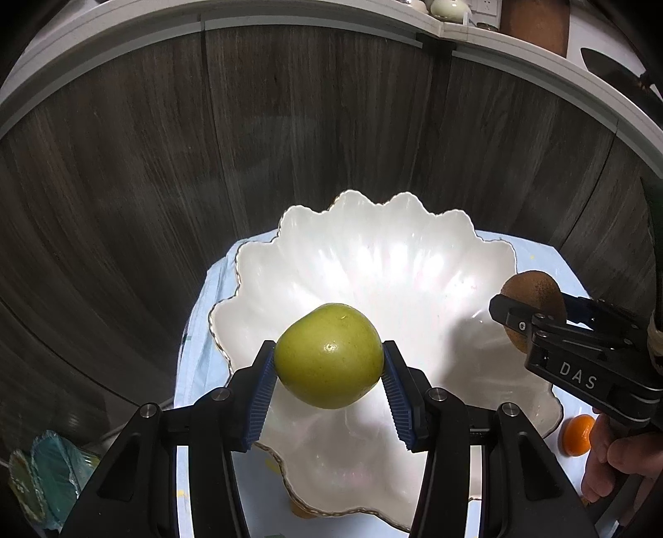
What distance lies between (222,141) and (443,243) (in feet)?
0.930

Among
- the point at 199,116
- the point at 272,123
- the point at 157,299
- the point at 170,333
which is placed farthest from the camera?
the point at 170,333

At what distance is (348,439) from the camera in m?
0.156

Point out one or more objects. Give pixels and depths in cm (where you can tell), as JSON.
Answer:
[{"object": "white scalloped bowl", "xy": [414, 257], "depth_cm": 26.1}, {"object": "green fruit", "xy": [328, 356], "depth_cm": 8.9}, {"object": "orange fruit", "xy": [577, 435]}]

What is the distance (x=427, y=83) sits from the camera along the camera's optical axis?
1.239 ft

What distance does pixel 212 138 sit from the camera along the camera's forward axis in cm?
24.7

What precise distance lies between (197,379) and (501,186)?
566 millimetres

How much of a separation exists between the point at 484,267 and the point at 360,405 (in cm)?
18.5

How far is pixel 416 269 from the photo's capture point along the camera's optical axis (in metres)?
0.262

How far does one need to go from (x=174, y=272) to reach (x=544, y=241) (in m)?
0.655

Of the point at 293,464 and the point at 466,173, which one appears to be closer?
the point at 293,464

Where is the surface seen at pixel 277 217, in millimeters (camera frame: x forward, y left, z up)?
(398, 82, 104)

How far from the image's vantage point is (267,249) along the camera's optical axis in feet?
0.671

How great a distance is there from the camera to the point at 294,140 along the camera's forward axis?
1.057ft

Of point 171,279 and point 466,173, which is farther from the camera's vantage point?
point 466,173

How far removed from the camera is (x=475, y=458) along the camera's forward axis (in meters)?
0.142

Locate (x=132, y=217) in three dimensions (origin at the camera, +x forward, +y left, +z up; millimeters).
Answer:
(236, 237, 77)

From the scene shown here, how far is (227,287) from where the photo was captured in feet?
0.808
